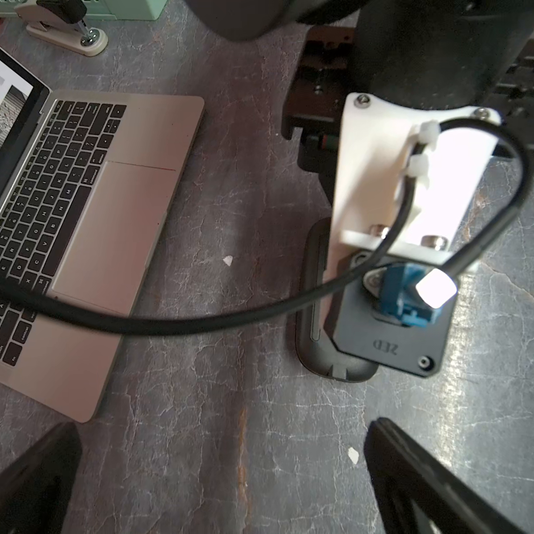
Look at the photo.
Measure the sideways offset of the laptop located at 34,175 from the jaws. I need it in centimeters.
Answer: 21cm to the left.
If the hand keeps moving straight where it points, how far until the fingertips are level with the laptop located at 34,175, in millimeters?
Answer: Approximately 283mm.
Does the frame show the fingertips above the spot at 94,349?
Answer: No.
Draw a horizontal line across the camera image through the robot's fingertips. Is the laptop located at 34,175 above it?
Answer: Yes.
